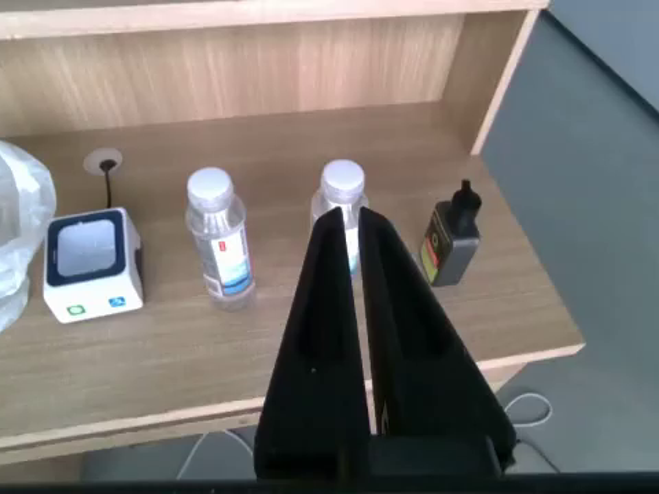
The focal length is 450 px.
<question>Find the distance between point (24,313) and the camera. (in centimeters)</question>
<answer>50.5 centimeters</answer>
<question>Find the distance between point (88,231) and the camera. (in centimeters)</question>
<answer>51.3 centimeters</answer>
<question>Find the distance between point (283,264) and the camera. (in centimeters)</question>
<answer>58.7 centimeters</answer>
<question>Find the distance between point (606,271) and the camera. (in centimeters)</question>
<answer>167.6 centimeters</answer>
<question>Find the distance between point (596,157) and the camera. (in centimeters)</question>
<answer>200.6 centimeters</answer>
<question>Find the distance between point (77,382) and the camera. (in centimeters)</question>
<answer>47.0 centimeters</answer>
